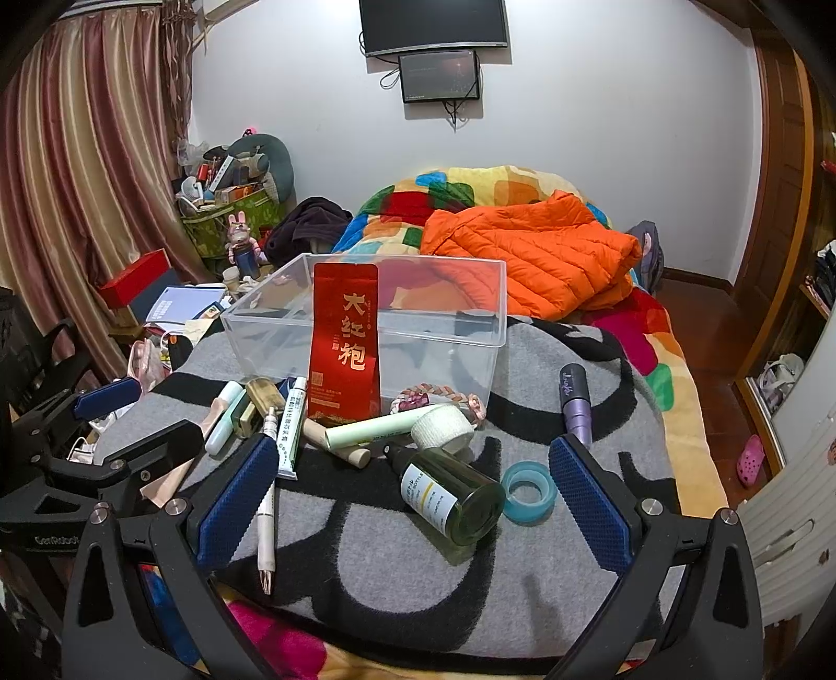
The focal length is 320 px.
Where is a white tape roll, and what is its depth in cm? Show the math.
Position in the image: (445, 428)
Opposite edges: (419, 448), (465, 416)
Size in the image = √((465 - 419)² + (448 - 416)²) = 56 px
Physical size ≈ 3.7 cm
Depth = focal length × physical size / size in the image = 320 × 3.7 / 56 = 21.1 cm
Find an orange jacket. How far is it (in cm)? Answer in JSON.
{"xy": [564, 263], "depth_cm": 51.6}
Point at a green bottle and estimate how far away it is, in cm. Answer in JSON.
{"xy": [454, 497], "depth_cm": 14.9}
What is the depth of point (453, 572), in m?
0.153
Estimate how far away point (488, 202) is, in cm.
87.3
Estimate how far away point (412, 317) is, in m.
0.389
